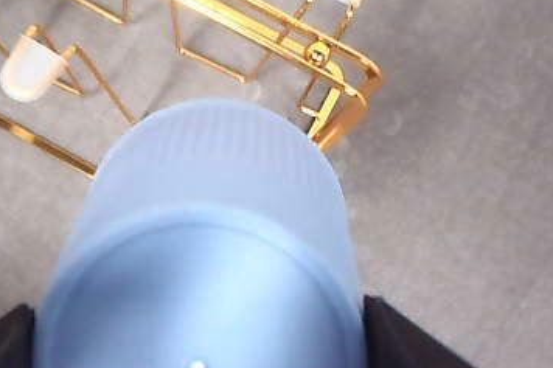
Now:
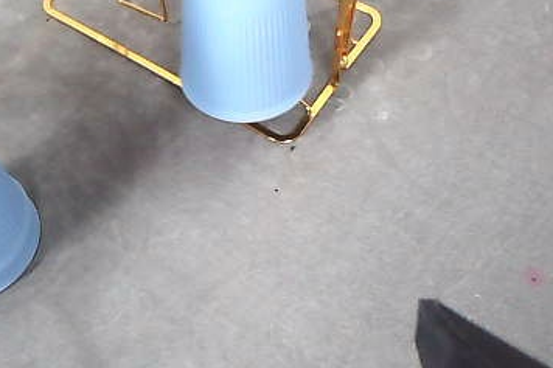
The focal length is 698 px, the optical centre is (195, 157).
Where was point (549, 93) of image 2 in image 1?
[528, 173]
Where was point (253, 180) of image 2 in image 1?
hidden
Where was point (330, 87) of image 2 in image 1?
hidden
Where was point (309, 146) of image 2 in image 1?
hidden
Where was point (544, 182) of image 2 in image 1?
[521, 288]
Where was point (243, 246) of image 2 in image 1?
out of view
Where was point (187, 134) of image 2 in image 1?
hidden
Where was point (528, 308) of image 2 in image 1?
out of view
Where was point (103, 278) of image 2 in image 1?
out of view
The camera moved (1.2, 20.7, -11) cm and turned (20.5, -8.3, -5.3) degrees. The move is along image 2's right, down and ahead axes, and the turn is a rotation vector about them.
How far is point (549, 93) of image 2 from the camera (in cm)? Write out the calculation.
Same point in image 1: (528, 173)
Lens distortion: small
Without the rotation = (528, 173) rotated by (-20.5, 8.3, 5.3) degrees = (685, 494)
Disparity in y = 494 - 93 = 401 px
Pixels from centre = 494 - 157 = 337 px
Depth = (focal length · move down - pixels from centre · move ahead) / disparity = (698 · 20.7 - 337 · (-11)) / 401 = (14448.6 - (-3707)) / 401 = 18155.6 / 401 = 45.3 cm
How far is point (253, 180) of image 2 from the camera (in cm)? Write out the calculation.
Same point in image 1: hidden, so can't triangulate
Depth ≈ 44.5 cm
